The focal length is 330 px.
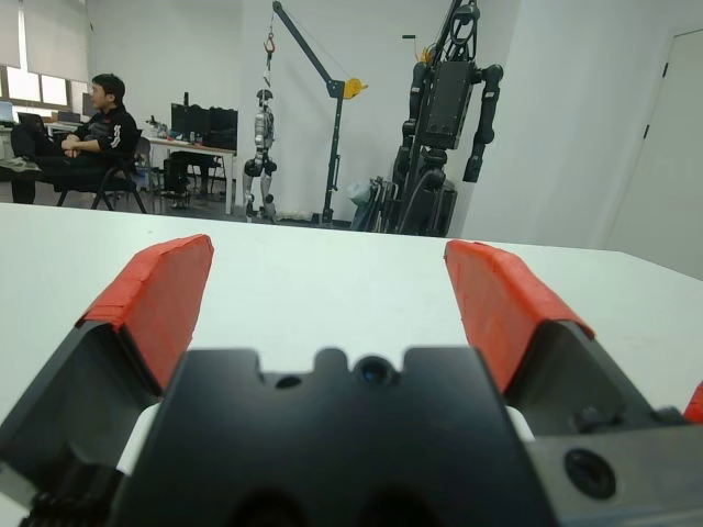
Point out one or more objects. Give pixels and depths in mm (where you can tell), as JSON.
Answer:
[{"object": "hoist stand", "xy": [335, 88]}, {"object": "door", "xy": [681, 133], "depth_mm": 1897}, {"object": "seated person", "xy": [95, 137], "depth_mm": 2272}, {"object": "window", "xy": [28, 83]}]

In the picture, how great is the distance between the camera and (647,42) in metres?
1.971

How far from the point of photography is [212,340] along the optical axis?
260 mm

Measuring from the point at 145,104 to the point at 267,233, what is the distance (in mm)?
4618

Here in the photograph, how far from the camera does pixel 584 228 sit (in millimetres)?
2390

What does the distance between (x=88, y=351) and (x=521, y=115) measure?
2640 mm

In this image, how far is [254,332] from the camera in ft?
0.914

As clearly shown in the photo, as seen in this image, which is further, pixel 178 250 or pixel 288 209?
pixel 288 209

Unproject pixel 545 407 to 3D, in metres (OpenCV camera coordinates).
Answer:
(0.051, 0.032, 0.079)

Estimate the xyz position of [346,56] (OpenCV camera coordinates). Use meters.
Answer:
(0.141, -1.940, 2.910)

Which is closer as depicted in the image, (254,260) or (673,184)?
(254,260)

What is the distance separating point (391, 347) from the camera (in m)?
0.285

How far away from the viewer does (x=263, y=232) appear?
58.4 centimetres

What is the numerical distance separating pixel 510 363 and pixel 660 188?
2858mm

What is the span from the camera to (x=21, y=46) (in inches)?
137.79

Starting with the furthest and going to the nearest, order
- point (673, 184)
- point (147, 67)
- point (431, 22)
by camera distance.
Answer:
1. point (147, 67)
2. point (431, 22)
3. point (673, 184)

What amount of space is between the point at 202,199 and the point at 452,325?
4.245m

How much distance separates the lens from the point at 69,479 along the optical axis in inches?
2.40
